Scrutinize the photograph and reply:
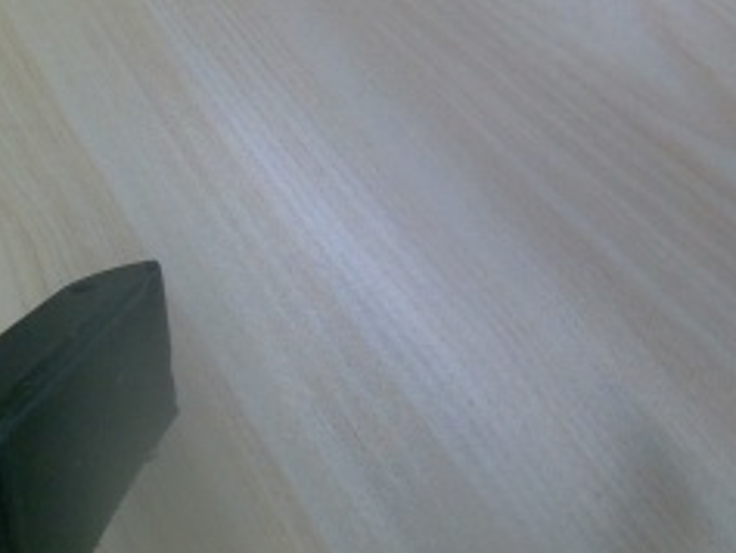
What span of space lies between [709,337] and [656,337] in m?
0.011

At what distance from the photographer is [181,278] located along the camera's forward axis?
0.491 ft

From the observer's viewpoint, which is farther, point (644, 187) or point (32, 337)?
point (644, 187)

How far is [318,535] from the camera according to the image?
0.408 ft

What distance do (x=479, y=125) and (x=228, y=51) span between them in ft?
0.229

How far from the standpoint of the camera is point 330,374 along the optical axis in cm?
13.8

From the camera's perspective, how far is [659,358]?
0.134 metres

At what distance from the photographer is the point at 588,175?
15.5 cm

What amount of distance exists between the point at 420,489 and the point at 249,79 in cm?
10.9

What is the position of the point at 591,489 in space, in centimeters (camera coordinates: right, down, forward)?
(4.2, 3.9, 12.4)

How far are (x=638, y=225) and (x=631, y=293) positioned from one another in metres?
0.017

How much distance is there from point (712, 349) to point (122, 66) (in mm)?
158

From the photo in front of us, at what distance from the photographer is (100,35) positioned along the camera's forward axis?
0.184m

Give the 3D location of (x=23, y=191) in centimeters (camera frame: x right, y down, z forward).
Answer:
(-8.0, -2.0, 16.3)

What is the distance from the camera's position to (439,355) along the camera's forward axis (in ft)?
0.452

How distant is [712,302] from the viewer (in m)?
0.138

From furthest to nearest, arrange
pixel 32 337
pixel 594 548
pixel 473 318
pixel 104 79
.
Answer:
1. pixel 104 79
2. pixel 473 318
3. pixel 594 548
4. pixel 32 337

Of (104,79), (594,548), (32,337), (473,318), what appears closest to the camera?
(32,337)

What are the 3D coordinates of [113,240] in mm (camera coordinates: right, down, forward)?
(-56, -8, 155)

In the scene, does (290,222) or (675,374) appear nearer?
(675,374)

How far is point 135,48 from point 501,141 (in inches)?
3.95

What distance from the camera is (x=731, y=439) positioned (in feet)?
0.413
